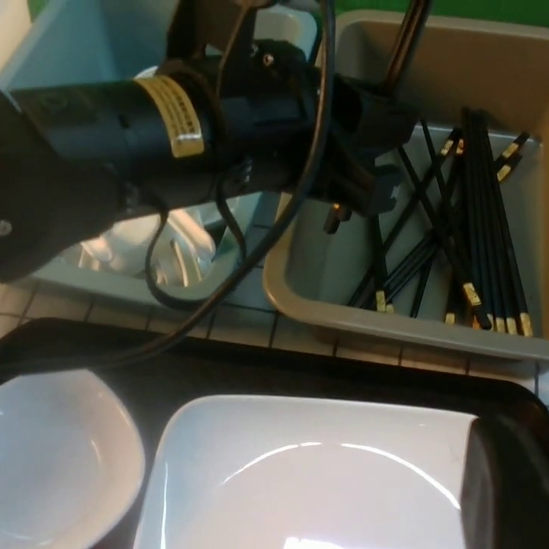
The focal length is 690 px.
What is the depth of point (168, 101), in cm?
28.5
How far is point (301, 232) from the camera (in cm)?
48.0
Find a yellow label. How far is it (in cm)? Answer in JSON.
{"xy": [167, 94], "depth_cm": 28.6}
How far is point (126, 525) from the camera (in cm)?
43.5
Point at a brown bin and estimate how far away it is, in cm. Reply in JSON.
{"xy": [530, 73], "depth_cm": 57.1}
